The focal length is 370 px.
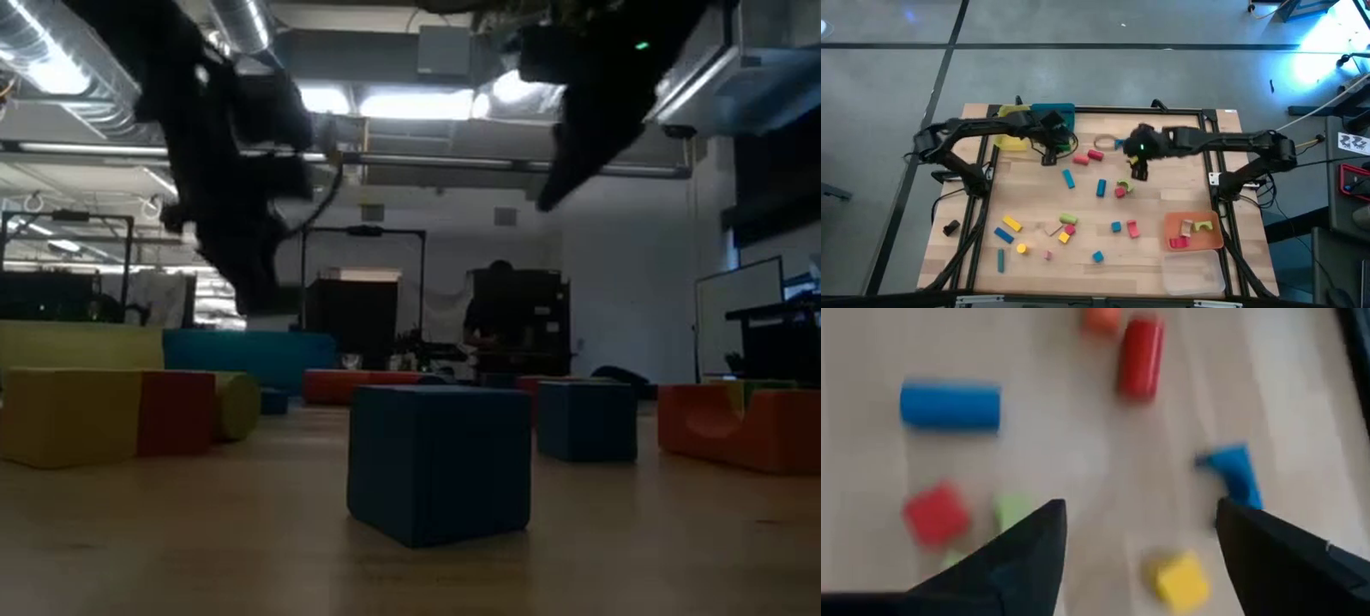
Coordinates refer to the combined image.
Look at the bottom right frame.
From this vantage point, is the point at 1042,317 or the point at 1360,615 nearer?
the point at 1360,615

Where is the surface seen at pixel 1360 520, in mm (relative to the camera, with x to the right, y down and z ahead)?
(230, 51, 312)

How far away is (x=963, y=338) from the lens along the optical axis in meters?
0.281

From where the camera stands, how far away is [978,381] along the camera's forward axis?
277mm

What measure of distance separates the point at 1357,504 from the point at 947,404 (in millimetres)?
340

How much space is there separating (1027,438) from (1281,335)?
0.247 meters

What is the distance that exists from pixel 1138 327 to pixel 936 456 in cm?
17.6

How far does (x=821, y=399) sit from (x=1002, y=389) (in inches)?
4.77

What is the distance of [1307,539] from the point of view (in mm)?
77

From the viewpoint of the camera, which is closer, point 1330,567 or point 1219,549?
point 1330,567

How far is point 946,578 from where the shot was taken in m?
0.063

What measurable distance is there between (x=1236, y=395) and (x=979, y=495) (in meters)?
0.223

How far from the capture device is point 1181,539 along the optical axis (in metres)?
0.283

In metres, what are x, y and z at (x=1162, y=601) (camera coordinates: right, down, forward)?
(0.049, 0.103, 0.272)

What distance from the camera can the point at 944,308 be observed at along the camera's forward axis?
28.2 centimetres

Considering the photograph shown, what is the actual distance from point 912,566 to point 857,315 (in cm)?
18.5

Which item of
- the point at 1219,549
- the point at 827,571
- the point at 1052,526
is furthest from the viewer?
the point at 1219,549

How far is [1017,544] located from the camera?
2.98 inches

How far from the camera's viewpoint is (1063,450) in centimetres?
27.9

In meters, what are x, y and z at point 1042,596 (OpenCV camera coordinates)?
(-0.011, 0.029, 0.080)

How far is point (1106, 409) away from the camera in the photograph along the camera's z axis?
29.1 centimetres

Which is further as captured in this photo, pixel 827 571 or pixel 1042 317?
pixel 1042 317

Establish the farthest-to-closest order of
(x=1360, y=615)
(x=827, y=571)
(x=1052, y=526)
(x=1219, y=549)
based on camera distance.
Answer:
(x=1219, y=549) > (x=827, y=571) > (x=1052, y=526) > (x=1360, y=615)
